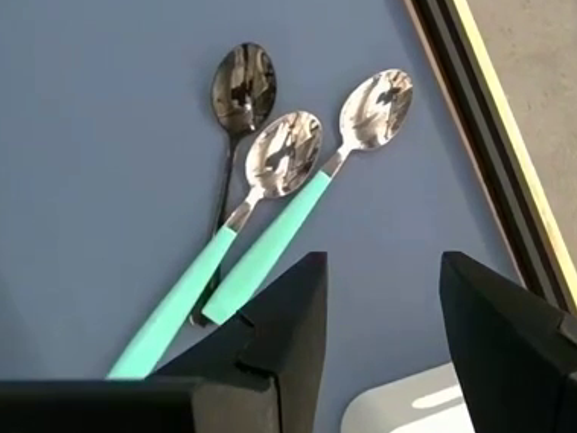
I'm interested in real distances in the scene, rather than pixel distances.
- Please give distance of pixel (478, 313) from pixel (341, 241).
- I'd say 24.1 cm.
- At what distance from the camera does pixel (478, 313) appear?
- I'd say 8.0 cm.
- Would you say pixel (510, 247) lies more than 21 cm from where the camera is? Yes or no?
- Yes.
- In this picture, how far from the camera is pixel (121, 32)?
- 31.1 cm, roughly.
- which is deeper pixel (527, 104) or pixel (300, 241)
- I'd go with pixel (527, 104).
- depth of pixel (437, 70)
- Maybe 33.4 cm.
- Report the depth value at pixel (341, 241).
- It's 32.1 cm away.
